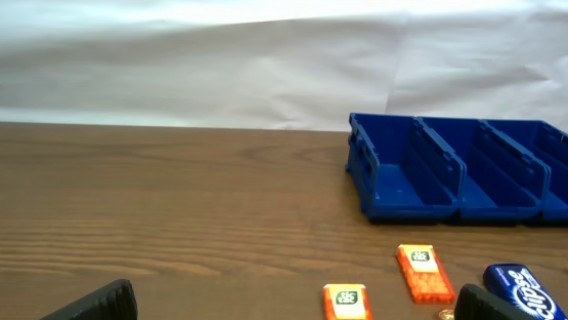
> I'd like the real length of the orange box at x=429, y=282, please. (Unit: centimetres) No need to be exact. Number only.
6
